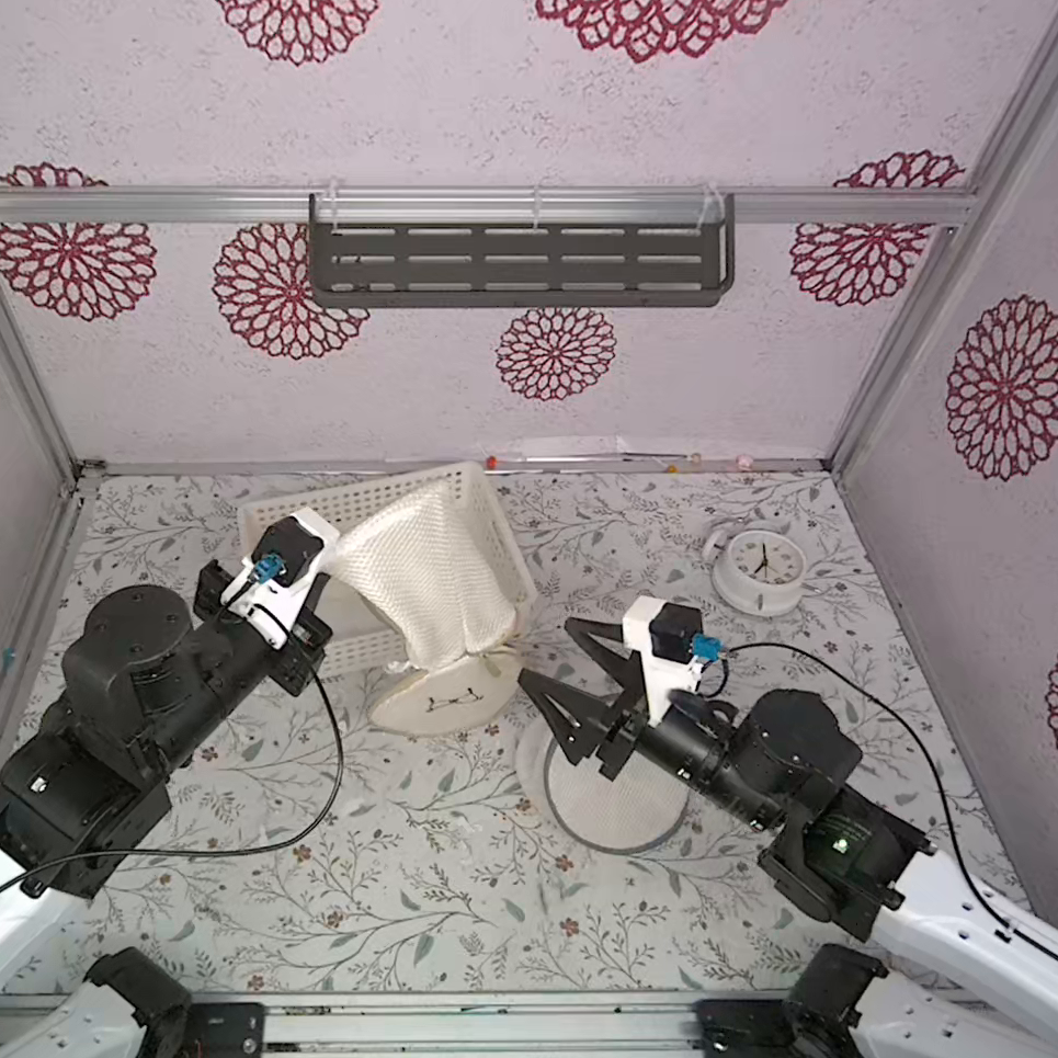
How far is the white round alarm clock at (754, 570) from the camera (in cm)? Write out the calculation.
Endpoints: (754, 527), (754, 614)
Physical size: about 12.0 cm
Apparent size = 614 - 527 = 87 px
Focal length: about 820 px
Depth = focal length * physical size / apparent size = 820 * 12.0 / 87 = 113.1 cm
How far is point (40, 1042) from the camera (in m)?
0.58
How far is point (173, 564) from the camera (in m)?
1.13
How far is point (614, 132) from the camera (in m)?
0.92
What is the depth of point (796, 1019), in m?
0.68
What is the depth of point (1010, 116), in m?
0.88
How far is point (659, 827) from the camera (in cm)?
84.0
